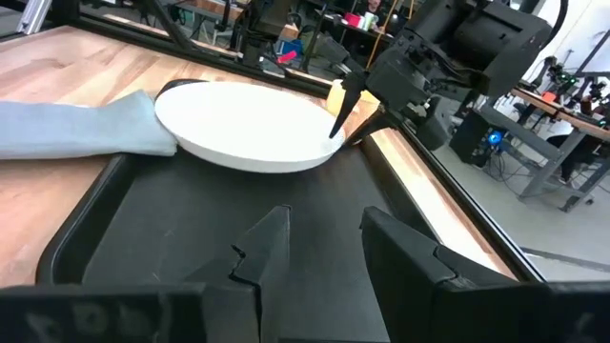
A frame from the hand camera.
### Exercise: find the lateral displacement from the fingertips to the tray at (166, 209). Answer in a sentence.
The lateral offset of the tray at (166, 209) from the gripper fingertips is 140 mm left.

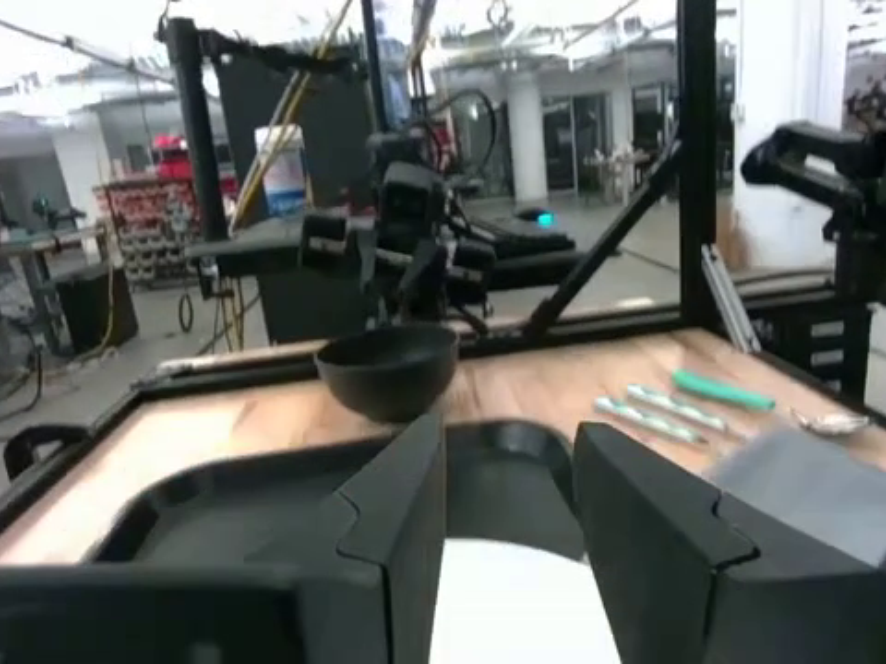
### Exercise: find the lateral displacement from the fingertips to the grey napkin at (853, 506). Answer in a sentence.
The lateral offset of the grey napkin at (853, 506) from the gripper fingertips is 237 mm right.

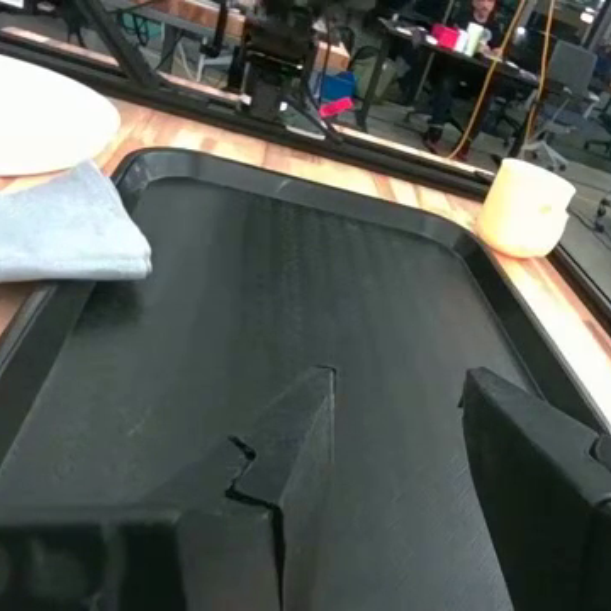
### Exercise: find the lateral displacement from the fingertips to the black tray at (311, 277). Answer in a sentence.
The lateral offset of the black tray at (311, 277) from the gripper fingertips is 50 mm left.

